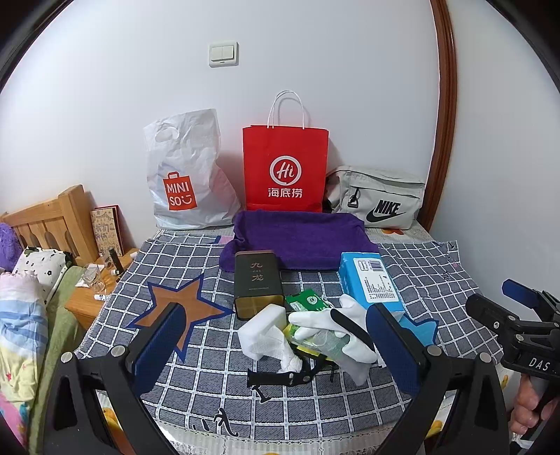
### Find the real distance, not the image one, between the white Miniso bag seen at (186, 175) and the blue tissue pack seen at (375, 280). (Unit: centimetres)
47.2 cm

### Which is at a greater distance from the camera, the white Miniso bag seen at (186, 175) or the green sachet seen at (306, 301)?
the white Miniso bag

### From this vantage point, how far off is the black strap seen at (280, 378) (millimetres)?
259 mm

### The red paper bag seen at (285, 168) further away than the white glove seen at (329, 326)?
yes

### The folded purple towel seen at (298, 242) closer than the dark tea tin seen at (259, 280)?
no

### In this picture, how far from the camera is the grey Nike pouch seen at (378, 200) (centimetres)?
58.9 cm

